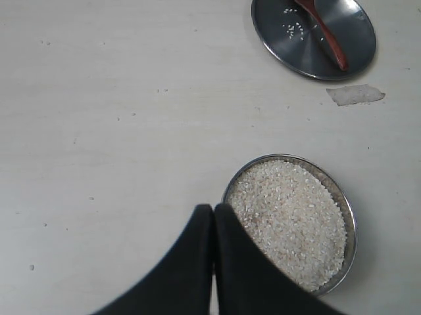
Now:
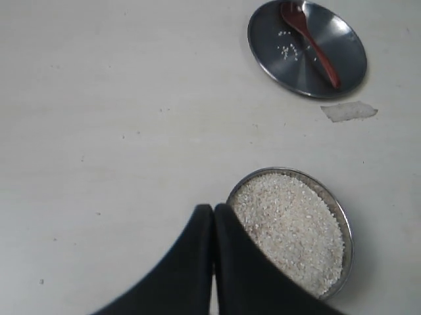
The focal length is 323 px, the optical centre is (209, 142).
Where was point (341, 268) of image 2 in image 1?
[342, 259]
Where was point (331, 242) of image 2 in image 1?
[334, 232]
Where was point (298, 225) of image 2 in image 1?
[300, 214]
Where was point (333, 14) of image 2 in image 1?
out of view
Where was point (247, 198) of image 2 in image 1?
[247, 186]
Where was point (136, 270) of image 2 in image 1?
[131, 257]
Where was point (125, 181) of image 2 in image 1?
[120, 165]
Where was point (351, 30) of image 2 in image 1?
[361, 9]
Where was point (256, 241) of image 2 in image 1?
[256, 232]
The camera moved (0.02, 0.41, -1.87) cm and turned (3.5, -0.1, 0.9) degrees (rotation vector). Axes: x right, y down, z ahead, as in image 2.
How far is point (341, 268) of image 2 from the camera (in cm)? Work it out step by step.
In image 1: (342, 259)
Lens distortion: small
Without the rotation = (342, 259) rotated by (-3.5, 0.1, -0.9) degrees = (348, 280)
Disparity in y = 280 - 268 = 12 px
Pixels from centre = 280 - 142 = 138 px
Depth = (focal length * move down - pixels from centre * move ahead) / disparity = (323 * 0.41 - 138 * (-1.87)) / 12 = (132.43 - (-258.06)) / 12 = 390.49 / 12 = 32.5 cm
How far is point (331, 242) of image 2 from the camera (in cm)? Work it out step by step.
In image 1: (334, 232)
Lens distortion: small
Without the rotation = (334, 232) rotated by (-3.5, 0.1, -0.9) degrees = (339, 252)
Disparity in y = 252 - 242 = 10 px
Pixels from centre = 252 - 142 = 110 px
Depth = (focal length * move down - pixels from centre * move ahead) / disparity = (323 * 0.41 - 110 * (-1.87)) / 10 = (132.43 - (-205.7)) / 10 = 338.13 / 10 = 33.8 cm
